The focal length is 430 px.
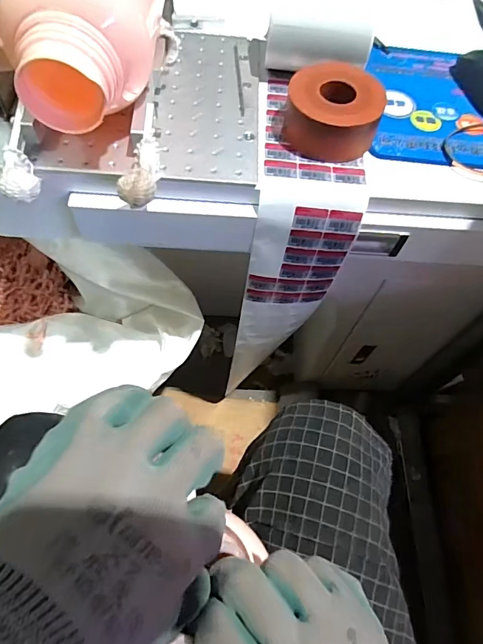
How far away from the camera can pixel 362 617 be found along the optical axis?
219mm

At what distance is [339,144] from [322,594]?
1.281ft

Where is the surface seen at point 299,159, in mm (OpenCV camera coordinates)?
(60, -169, 451)

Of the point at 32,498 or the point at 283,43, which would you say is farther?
the point at 283,43

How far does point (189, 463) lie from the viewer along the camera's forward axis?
0.208 m

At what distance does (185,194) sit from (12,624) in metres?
0.365

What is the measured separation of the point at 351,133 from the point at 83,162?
0.266 meters

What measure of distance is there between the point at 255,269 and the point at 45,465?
359 millimetres

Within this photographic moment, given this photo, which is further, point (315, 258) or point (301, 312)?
point (301, 312)

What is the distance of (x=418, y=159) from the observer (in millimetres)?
463

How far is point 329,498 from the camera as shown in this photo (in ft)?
1.218

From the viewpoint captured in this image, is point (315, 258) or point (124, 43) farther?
point (315, 258)

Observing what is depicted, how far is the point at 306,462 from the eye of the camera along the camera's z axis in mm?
382

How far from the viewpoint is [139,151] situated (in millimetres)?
399

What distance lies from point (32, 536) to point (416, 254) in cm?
45.4

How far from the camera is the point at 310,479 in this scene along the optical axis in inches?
14.77

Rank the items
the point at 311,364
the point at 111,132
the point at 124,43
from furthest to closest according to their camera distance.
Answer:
the point at 311,364 → the point at 111,132 → the point at 124,43

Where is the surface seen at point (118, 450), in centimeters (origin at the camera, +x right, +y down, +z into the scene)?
(-5.6, 5.8, 19.6)

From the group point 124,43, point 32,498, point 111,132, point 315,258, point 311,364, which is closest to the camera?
point 32,498

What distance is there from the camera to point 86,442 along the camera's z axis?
0.197 m

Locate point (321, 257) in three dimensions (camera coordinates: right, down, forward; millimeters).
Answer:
(91, -73, 490)

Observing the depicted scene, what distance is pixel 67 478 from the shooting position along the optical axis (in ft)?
0.610

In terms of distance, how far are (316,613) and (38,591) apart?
0.433ft
